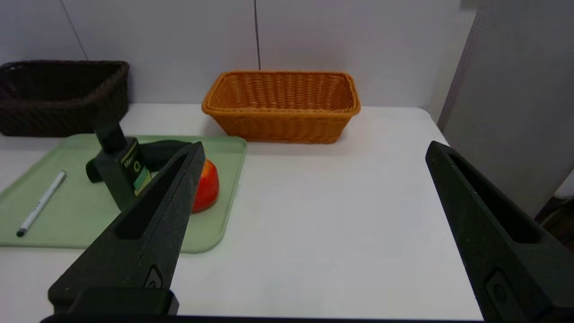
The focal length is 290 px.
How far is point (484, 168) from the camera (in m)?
0.96
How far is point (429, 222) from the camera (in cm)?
42.3
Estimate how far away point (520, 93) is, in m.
0.78
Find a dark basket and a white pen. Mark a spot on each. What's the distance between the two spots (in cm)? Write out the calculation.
Dark basket: at (58, 93), depth ≈ 70.3 cm
White pen: at (24, 227), depth ≈ 41.0 cm
Difference across the image ≈ 32.0 cm
Depth difference = 70.3 - 41.0 = 29.3 cm
Straight-line distance = sqrt(difference across the image^2 + depth difference^2) = sqrt(32.0^2 + 29.3^2) = 43.4 cm
